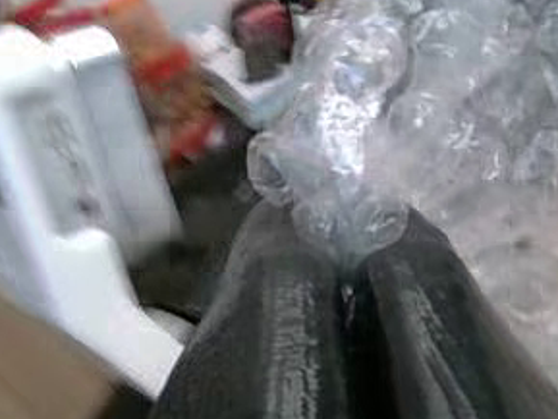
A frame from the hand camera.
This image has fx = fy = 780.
Of the point at (309, 43) and the point at (302, 232), nearest the camera position is the point at (302, 232).
From the camera's viewpoint, the closer of the point at (350, 27) and the point at (369, 265) is the point at (369, 265).
The distance from the camera to the point at (506, 284) comes out to 10 cm.
